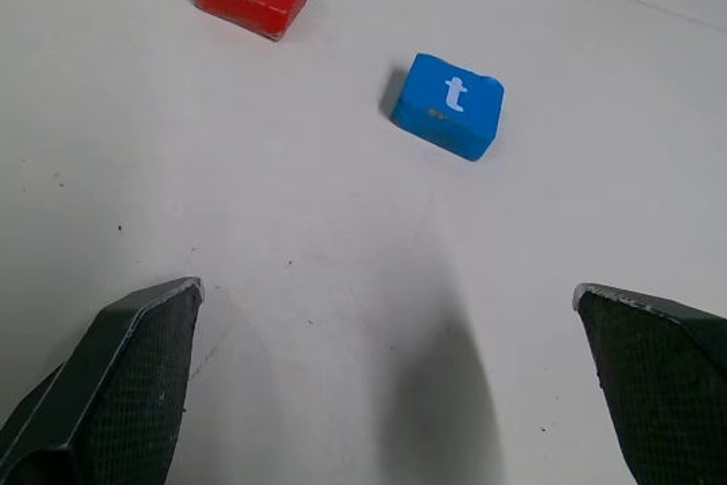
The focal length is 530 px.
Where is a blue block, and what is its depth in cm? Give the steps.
Location: (450, 105)
Edges: (404, 86), (497, 125)
Size in the image = sqrt((497 - 404)**2 + (125 - 86)**2) = 101 px
Real size ~ 3.0 cm
Distance from the camera = focal length * real size / size in the image = 530 * 3.0 / 101 = 15.7 cm
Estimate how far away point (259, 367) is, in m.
0.11
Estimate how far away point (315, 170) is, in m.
0.15
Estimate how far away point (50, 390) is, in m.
0.06
